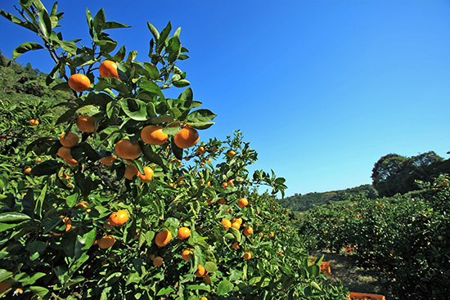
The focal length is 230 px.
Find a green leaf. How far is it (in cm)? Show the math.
Location: (47, 167)
Edge pixels: (29, 172), (63, 163)
Size in the image = sqrt((63 - 29)**2 + (172 - 163)**2) = 35 px
Real size ~ 9.3 cm
Depth = focal length * real size / size in the image = 230 * 9.3 / 35 = 61.1 cm
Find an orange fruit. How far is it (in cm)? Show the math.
Location: (153, 135)
Edge pixels: (141, 132), (167, 138)
Size in the image = sqrt((167 - 141)**2 + (138 - 132)**2) = 27 px
Real size ~ 5.9 cm
Depth = focal length * real size / size in the image = 230 * 5.9 / 27 = 50.3 cm
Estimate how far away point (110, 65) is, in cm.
62.0
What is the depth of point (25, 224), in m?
0.62
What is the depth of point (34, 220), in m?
0.64
